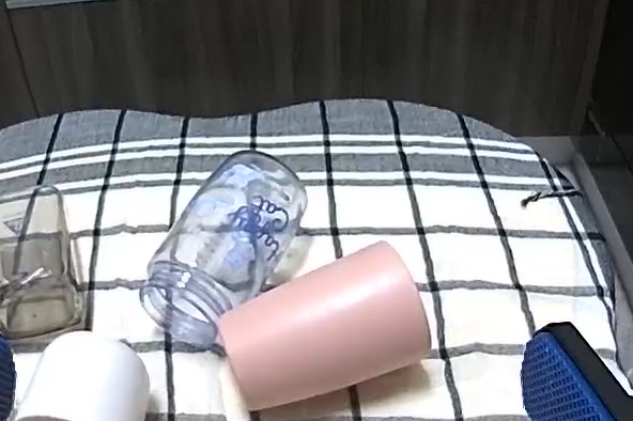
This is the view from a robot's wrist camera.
grip width for the pink cup @ column 350, row 322:
6.6 cm
the plain white cup @ column 88, row 394 observed depth:
31.1 cm
camera range to the pink cup @ column 350, row 322:
33.9 cm
the pink cup @ column 350, row 322 tip-to-tip length:
10.5 cm
